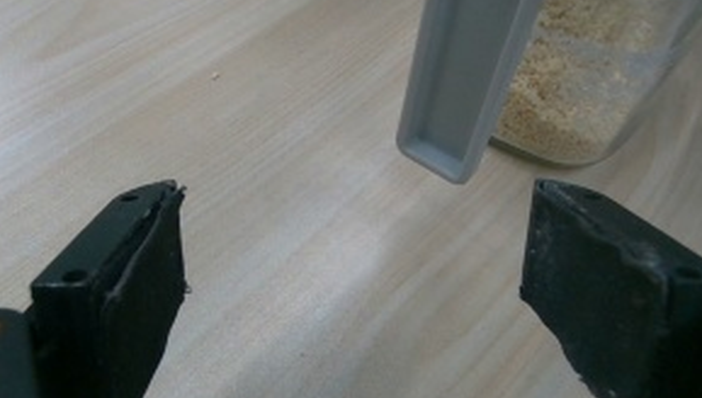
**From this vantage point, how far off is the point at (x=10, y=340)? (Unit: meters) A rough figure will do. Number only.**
0.06

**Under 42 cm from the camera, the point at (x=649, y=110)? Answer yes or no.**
Yes.

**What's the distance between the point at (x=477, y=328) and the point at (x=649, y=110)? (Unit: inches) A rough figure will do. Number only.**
4

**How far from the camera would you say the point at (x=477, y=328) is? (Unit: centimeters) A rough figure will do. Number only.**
14

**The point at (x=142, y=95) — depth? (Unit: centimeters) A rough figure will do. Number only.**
18

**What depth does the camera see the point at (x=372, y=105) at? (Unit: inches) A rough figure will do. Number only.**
7

